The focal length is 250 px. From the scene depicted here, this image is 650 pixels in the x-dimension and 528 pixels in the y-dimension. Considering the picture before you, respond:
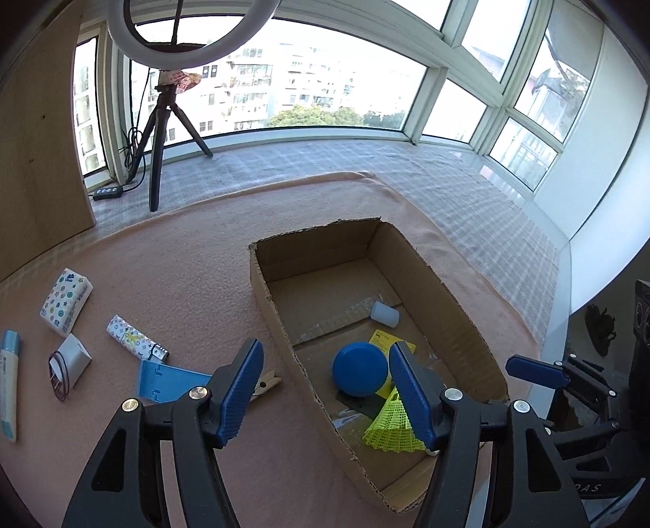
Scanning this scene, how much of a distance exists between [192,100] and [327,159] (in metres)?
0.333

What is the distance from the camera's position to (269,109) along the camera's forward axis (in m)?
0.486

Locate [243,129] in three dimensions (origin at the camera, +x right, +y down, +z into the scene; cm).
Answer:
(-19.3, -34.5, 48.9)

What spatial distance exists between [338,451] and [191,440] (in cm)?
14.5

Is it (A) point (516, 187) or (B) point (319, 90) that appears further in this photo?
(A) point (516, 187)

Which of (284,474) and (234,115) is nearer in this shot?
(284,474)

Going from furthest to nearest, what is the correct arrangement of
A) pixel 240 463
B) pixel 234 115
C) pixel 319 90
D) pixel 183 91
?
pixel 319 90
pixel 234 115
pixel 183 91
pixel 240 463

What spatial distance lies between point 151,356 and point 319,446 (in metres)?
0.173

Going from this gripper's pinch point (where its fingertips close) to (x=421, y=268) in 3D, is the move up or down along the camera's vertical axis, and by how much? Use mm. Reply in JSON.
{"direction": "up", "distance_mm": 44}

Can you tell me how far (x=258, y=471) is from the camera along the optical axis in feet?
0.507

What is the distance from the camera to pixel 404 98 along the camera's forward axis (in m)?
0.664

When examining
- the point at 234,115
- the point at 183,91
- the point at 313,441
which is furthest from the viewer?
the point at 234,115

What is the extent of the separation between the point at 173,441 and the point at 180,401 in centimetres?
1.8

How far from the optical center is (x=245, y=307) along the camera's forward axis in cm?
25.0

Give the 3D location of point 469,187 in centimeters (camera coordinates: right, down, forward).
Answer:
(46.2, -28.8, 67.1)

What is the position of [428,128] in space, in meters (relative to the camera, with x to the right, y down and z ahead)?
(0.440, -0.636, 0.871)

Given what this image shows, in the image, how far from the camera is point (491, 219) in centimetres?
56.5

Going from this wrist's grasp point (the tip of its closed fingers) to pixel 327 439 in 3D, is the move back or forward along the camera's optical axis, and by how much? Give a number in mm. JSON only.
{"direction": "forward", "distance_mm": 45}

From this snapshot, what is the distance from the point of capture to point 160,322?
214 mm

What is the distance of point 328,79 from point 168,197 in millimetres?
488

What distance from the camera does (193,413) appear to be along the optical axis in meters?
0.061

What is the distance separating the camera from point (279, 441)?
0.177 meters

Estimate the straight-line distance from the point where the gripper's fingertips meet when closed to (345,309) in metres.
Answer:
0.143

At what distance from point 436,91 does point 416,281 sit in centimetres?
78.5

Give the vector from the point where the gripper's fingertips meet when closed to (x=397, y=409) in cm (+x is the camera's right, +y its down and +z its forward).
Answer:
(5.7, 7.2, 4.4)

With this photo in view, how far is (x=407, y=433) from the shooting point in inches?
6.24

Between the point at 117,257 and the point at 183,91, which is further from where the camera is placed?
the point at 183,91
